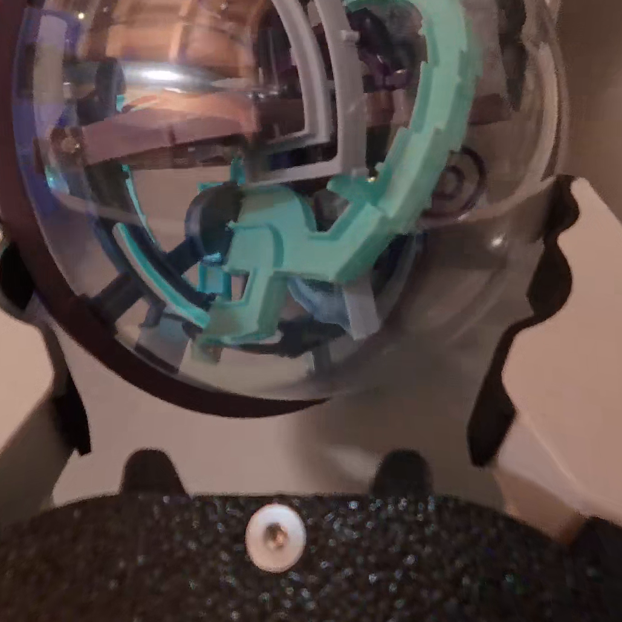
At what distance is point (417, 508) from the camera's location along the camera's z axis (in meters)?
0.059

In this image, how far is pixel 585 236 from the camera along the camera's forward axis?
0.102 meters

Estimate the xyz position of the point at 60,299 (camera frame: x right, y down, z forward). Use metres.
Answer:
(-0.053, -0.004, 0.102)

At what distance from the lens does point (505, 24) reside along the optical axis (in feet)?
0.321

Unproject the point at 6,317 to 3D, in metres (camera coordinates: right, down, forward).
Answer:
(-0.050, 0.000, 0.079)

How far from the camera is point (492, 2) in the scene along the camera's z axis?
0.315ft

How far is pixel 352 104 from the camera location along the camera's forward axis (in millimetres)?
88

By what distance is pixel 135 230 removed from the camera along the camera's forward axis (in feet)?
0.314

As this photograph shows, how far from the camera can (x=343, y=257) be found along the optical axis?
9.1 centimetres

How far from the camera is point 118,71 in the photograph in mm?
88

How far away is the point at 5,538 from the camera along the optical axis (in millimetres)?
54

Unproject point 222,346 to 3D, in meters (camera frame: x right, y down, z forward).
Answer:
(-0.019, 0.005, 0.106)

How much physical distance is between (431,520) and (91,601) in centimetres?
3.4
